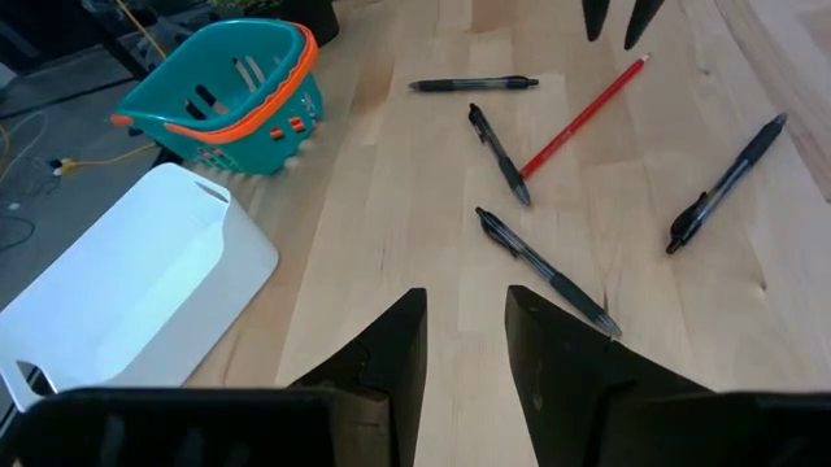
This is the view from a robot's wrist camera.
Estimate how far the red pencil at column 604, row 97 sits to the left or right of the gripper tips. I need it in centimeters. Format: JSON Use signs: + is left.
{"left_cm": -15.1}
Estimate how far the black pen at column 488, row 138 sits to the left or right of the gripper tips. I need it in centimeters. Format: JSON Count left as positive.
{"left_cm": -5.2}
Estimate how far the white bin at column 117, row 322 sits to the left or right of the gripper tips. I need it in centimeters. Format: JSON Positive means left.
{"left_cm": 30.6}
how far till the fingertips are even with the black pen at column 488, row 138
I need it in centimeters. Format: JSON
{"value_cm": 29.3}
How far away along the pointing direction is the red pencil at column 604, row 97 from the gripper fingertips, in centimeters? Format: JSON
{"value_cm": 29.1}
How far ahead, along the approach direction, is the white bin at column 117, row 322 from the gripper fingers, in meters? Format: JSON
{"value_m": 0.257}
